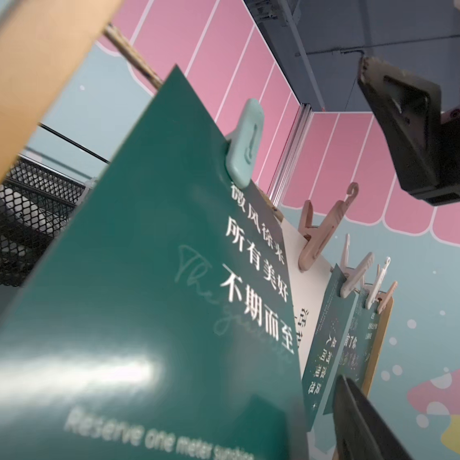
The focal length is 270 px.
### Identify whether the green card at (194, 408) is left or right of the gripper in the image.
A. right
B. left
B

